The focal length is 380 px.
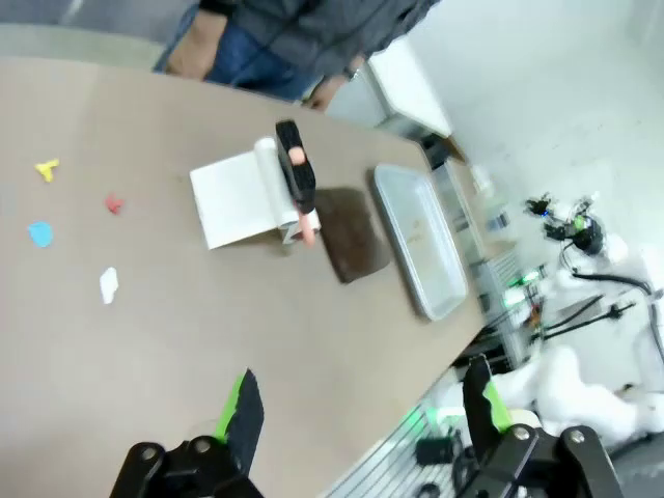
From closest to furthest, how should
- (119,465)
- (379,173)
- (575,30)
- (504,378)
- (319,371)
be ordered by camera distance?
(119,465) < (319,371) < (379,173) < (504,378) < (575,30)

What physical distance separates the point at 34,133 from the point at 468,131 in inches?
170.13

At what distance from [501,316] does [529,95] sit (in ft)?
8.994

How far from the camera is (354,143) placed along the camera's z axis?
2.663ft

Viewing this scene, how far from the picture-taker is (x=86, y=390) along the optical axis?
0.268m

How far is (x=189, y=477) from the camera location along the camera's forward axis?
8.7cm

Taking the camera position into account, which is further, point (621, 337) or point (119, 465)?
point (621, 337)

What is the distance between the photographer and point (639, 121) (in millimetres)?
2636

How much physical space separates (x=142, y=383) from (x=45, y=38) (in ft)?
5.452

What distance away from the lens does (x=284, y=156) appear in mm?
393

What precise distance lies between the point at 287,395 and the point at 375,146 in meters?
0.645

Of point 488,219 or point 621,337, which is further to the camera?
point 621,337

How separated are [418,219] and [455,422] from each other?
56.0cm

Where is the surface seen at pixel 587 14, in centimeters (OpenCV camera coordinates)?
(223.5, -210.6, 224.5)

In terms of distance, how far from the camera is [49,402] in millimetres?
237

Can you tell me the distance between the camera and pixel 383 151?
0.916m

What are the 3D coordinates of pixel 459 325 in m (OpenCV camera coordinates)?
(0.328, 0.182, 0.926)

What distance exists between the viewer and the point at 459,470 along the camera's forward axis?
36.02 inches

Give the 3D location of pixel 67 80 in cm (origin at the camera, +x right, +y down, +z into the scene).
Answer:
(-31.2, -20.6, 33.2)

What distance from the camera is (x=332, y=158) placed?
0.717 meters

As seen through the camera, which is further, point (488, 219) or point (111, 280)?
point (488, 219)

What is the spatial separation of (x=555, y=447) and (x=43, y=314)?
36.3 cm

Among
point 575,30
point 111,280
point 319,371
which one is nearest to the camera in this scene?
point 111,280
